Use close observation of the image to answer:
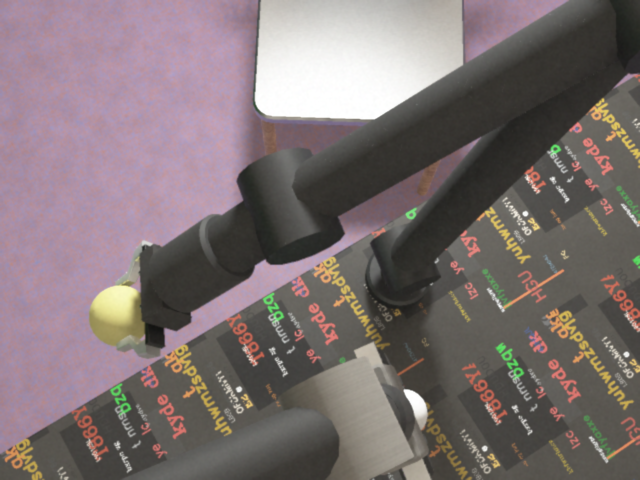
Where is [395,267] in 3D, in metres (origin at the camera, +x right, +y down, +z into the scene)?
(0.090, 0.033, 0.982)

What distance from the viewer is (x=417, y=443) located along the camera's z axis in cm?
58.1

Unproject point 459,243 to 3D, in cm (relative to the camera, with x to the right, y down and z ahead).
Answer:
(19.0, 0.5, 112.0)

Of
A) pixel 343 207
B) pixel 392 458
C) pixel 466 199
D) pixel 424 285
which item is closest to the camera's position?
pixel 392 458

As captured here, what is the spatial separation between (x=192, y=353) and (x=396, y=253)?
30.7cm

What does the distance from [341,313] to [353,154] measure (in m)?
0.517

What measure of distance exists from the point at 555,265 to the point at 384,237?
27.3 centimetres

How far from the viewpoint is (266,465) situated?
1.363ft

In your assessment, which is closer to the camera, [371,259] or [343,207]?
[343,207]

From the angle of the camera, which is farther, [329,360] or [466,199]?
[329,360]

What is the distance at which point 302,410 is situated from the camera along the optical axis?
44.6 centimetres

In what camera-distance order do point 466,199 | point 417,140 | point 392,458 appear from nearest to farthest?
1. point 392,458
2. point 417,140
3. point 466,199

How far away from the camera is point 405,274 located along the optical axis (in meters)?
0.976

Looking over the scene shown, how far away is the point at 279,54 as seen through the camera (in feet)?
5.612

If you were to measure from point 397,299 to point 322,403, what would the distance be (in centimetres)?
62.4

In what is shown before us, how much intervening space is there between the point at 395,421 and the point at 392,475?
1.999 feet

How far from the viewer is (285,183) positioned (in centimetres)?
62.4

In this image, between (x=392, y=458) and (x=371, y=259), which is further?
(x=371, y=259)

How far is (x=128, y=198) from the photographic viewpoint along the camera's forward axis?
2101 mm

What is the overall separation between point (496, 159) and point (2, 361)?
161.3cm

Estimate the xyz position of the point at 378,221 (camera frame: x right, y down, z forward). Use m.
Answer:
(0.149, -0.047, 2.096)

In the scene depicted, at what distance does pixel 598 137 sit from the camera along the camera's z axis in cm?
116.7

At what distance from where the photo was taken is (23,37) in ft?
7.296
